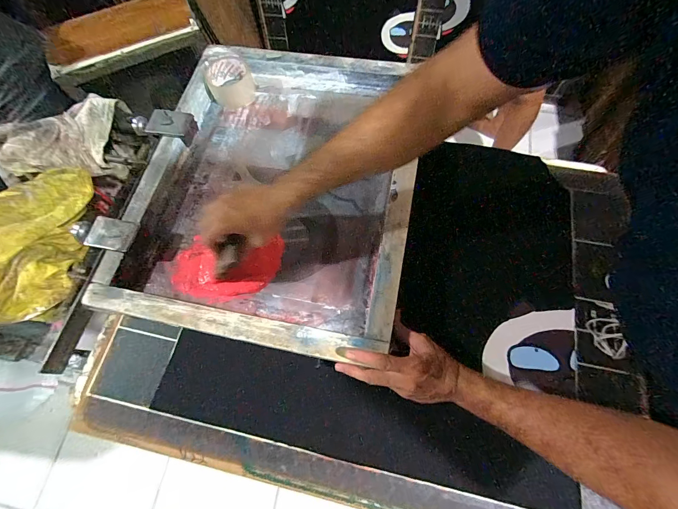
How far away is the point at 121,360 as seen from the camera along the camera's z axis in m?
0.485

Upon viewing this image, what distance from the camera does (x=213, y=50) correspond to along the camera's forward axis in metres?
0.663

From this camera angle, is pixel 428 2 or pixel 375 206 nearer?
pixel 375 206

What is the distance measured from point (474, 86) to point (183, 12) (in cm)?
124.2

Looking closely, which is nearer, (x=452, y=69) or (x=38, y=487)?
(x=452, y=69)

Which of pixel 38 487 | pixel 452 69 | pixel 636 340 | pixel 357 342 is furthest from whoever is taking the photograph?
pixel 38 487

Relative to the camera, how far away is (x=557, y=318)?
19.40 inches

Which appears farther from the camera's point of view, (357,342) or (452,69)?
(357,342)

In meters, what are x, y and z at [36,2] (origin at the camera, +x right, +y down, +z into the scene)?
(-1.132, -0.942, 1.189)

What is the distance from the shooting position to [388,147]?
0.374 m

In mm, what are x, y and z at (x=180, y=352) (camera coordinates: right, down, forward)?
(-248, 153, 499)

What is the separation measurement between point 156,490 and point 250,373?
102.4 cm

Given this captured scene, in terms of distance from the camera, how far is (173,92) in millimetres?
1254

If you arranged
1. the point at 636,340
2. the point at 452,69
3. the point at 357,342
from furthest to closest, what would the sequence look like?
1. the point at 636,340
2. the point at 357,342
3. the point at 452,69

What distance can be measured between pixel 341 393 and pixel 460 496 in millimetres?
203

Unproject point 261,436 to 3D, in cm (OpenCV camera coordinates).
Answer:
(-11.0, 25.9, 45.2)

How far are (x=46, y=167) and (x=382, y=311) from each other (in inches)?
25.67

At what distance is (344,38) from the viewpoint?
6.010ft

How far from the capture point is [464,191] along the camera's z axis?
2.136ft

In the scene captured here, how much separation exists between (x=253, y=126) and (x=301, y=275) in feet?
1.094

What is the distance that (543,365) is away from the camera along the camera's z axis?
0.475 m

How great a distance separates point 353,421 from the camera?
46.7 cm

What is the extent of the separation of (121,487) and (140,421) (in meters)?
1.002
